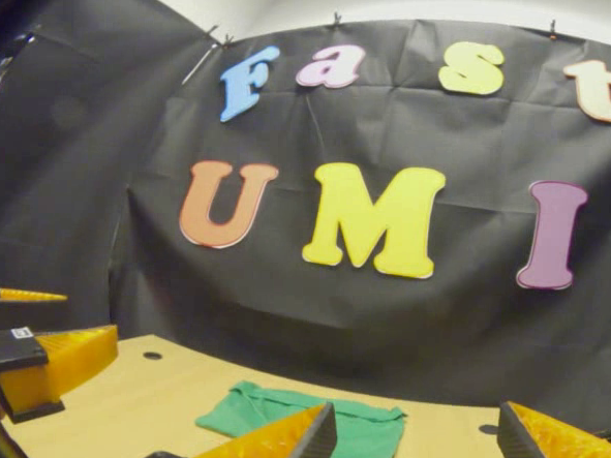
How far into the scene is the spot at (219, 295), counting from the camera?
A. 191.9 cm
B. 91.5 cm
B
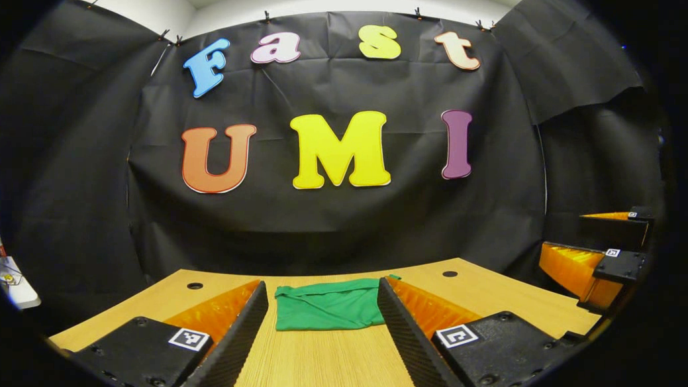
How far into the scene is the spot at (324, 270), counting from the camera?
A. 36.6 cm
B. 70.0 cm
B
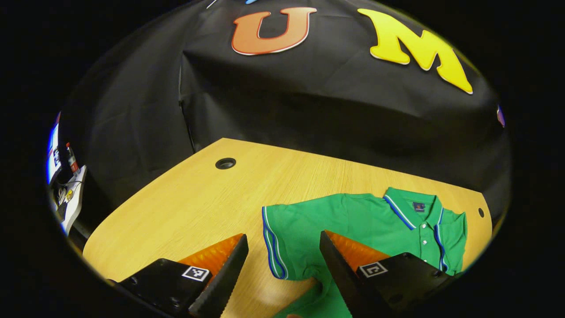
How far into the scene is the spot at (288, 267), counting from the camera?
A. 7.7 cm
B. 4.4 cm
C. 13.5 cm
C
